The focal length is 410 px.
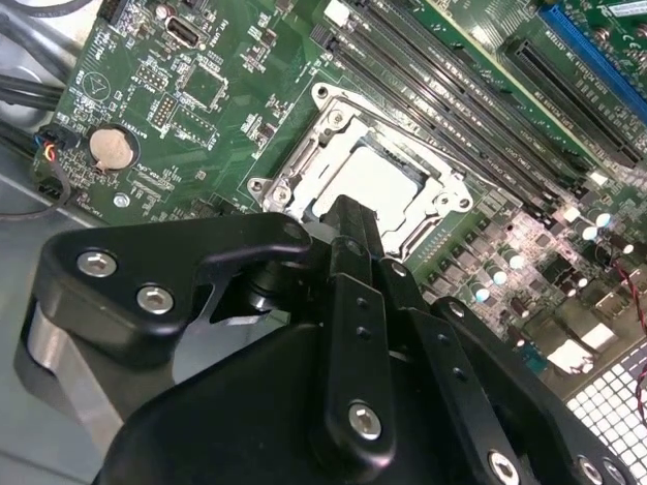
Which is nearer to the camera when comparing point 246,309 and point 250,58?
point 246,309

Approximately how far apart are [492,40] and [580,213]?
109mm

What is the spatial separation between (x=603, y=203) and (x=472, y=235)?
0.240ft

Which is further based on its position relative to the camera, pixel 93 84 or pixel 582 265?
pixel 582 265

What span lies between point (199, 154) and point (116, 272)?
14.2 centimetres

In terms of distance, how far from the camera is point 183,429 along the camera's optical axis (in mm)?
57

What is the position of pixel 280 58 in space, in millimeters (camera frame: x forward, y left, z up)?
(185, 20, 84)

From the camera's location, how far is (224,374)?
0.068 metres

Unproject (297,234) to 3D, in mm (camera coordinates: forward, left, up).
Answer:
(113, 7, 2)

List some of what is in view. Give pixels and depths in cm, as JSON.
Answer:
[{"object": "cpu", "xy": [380, 181], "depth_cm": 20.4}]

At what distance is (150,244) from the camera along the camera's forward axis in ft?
0.269

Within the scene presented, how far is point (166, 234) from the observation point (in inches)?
3.42

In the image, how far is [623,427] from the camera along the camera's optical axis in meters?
0.207

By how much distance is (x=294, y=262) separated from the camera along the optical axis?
0.109 meters

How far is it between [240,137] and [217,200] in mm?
36

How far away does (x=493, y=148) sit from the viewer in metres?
0.205

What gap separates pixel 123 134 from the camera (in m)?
0.191

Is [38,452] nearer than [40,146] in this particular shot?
No
